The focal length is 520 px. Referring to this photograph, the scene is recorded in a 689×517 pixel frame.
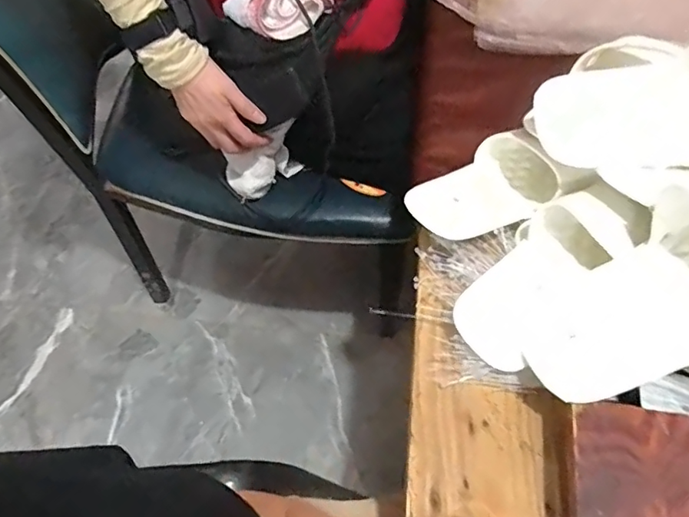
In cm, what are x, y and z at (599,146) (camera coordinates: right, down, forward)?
(21.7, -9.5, 45.0)

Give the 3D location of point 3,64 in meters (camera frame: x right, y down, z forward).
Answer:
(-0.445, -0.253, 0.674)

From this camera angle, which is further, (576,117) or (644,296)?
(576,117)

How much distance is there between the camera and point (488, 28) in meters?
0.64

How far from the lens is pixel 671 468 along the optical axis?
346mm

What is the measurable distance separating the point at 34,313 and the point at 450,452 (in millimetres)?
1078

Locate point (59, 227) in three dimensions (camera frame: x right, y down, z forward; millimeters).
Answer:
(-714, -76, 1289)

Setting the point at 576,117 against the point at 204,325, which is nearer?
the point at 576,117

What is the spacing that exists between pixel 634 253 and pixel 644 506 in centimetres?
18.3

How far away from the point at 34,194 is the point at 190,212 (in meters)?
0.76

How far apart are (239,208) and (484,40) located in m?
0.40

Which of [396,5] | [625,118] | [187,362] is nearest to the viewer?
[625,118]

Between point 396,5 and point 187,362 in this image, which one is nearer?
point 396,5

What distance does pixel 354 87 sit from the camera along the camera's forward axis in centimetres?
68.6

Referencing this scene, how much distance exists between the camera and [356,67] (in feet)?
2.22

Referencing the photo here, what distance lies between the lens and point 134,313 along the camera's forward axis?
1134 mm

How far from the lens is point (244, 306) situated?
1146 millimetres

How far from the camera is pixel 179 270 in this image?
1.17 m

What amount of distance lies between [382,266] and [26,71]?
0.69 m

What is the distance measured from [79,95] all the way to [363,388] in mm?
724

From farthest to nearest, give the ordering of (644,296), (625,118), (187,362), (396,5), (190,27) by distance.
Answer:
(187,362)
(396,5)
(190,27)
(625,118)
(644,296)

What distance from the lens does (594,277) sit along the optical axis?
41.4 cm

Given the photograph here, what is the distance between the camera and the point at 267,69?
61.6 cm
